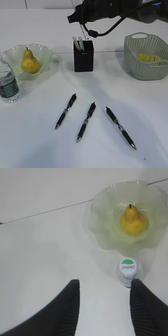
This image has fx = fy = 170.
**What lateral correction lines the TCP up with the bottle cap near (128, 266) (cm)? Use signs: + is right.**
+4

